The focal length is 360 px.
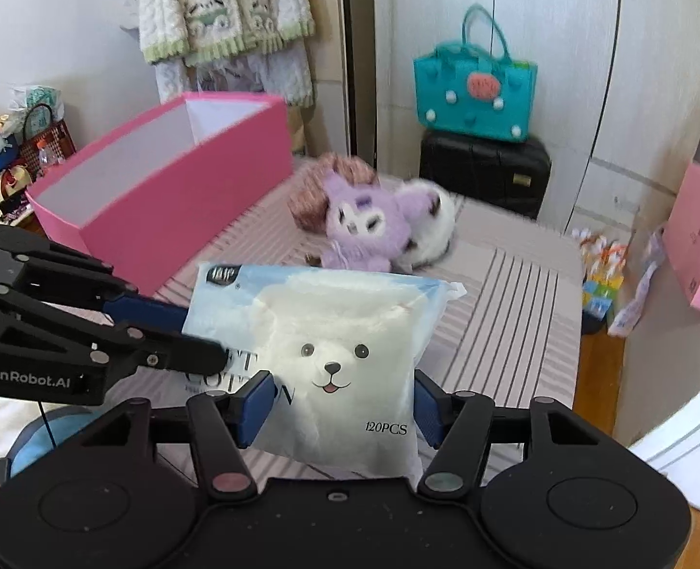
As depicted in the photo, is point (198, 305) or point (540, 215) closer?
point (198, 305)

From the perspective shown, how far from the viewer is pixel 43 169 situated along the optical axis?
0.792 meters

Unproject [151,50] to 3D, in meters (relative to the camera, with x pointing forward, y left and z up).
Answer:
(0.703, 0.519, 0.636)

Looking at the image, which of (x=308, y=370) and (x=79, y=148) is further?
(x=79, y=148)

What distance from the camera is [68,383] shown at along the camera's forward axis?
8.8 centimetres

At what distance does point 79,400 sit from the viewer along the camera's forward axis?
0.093 meters

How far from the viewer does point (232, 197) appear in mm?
380

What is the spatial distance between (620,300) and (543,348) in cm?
100.2

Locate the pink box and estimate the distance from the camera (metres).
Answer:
(172,194), 0.299 metres

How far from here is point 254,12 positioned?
33.36 inches

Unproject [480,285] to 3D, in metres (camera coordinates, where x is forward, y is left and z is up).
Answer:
(0.320, -0.121, 0.000)

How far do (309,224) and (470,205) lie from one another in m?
0.196

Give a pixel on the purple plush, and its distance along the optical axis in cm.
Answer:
[366, 223], 28.0 cm

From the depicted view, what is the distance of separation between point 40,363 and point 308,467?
0.577ft

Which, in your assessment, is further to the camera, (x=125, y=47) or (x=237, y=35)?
(x=125, y=47)

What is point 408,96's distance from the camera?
1014 mm

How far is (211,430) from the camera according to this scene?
7.3 centimetres

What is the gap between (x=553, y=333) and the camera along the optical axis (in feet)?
0.917

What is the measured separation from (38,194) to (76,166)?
63mm

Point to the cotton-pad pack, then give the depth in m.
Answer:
[342, 359], 0.145 m
